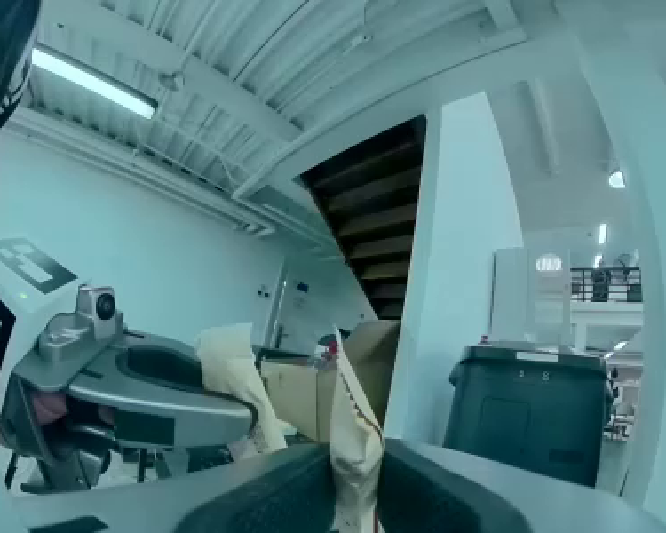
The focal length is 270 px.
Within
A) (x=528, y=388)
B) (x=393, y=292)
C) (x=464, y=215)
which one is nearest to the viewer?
(x=528, y=388)

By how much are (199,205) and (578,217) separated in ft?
22.320

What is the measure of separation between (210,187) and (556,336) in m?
3.715

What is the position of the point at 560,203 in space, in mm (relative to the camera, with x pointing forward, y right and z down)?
(4393, 4576, -1462)

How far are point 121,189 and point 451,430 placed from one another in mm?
3671

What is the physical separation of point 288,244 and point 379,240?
5.640 feet

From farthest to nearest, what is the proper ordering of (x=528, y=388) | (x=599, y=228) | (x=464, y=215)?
1. (x=599, y=228)
2. (x=464, y=215)
3. (x=528, y=388)

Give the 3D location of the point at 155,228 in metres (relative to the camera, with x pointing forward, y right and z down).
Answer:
(2.843, -2.033, -0.483)

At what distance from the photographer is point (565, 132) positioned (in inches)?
133.48

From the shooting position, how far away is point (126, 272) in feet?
8.419

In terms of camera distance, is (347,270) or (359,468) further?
(347,270)

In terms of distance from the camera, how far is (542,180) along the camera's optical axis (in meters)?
4.390

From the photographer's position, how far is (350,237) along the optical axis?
2.737 m

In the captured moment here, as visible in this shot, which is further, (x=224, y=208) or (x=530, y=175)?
(x=530, y=175)

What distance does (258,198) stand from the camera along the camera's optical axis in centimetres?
303.4

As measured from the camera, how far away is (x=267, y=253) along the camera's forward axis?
12.221 feet

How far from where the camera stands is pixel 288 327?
3712 millimetres

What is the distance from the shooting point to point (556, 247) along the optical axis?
5.050 feet

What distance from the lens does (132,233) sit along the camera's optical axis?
2664 mm

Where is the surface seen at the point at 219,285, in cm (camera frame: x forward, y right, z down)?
(323.4, -141.5, 20.7)

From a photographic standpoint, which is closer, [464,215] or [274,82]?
[464,215]

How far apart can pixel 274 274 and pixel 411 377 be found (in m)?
3.024

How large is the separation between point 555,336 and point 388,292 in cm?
164.3
